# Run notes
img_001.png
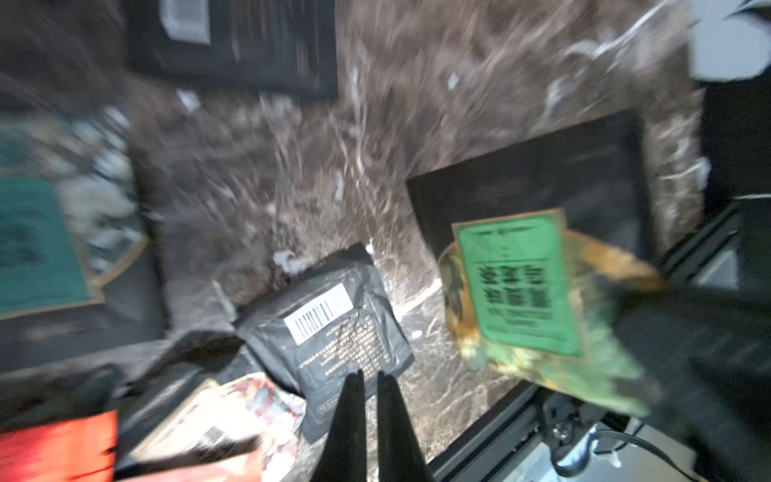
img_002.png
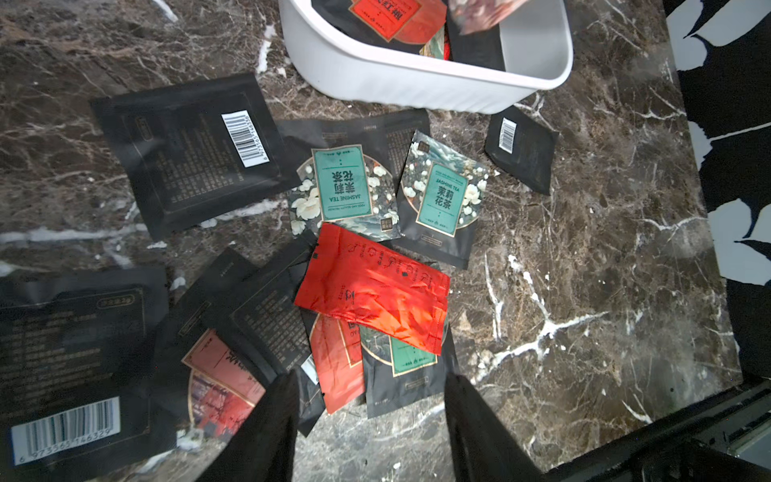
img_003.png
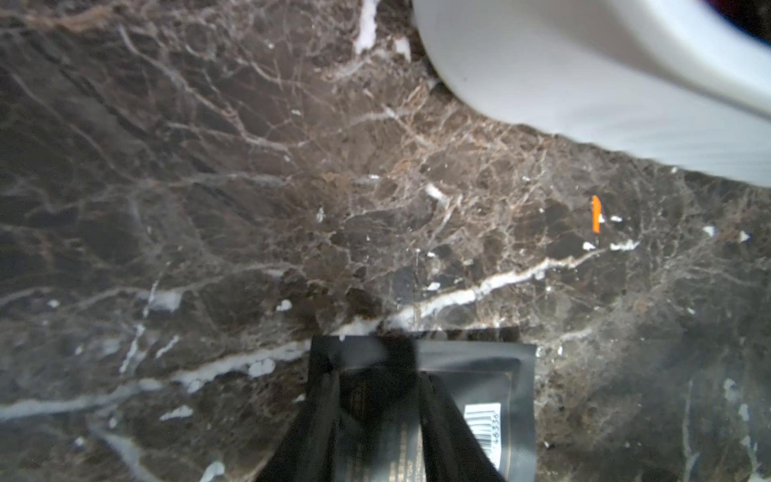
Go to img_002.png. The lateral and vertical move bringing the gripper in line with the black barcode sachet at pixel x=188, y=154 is 11.3 cm to the left and 5.5 cm up.
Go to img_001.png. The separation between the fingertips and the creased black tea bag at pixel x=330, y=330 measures 7.0 cm.
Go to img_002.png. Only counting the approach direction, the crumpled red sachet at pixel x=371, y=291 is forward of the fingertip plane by 7.8 cm.
